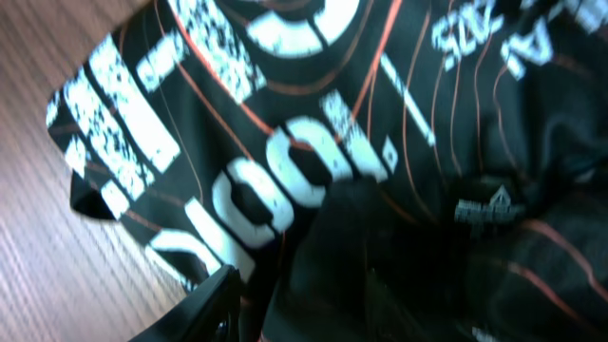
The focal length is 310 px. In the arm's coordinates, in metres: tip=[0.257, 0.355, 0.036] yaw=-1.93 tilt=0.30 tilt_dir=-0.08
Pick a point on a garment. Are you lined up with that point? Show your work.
Garment: at (241, 103)
Where the gripper would land: (301, 278)
Error right in the image ≈ -0.019 m
Error up in the image ≈ 0.055 m
Image right, in the arm's axes = (cos(yaw), sin(yaw)) = (cos(-1.93), sin(-1.93)) = (-0.352, -0.936)
Image up, in the arm's axes = (-sin(yaw), cos(yaw)) = (0.936, -0.352)
Move = error right * image right + error up * image up = -0.019 * (-0.352, -0.936) + 0.055 * (0.936, -0.352) = (0.058, -0.002) m
Target = tip + move = (0.257, 0.355) + (0.058, -0.002) = (0.315, 0.353) m
Length of the move = sqrt(0.058^2 + (-0.002)^2) = 0.058 m
Lined up (within 0.02 m)? 0.058 >= 0.02, so no
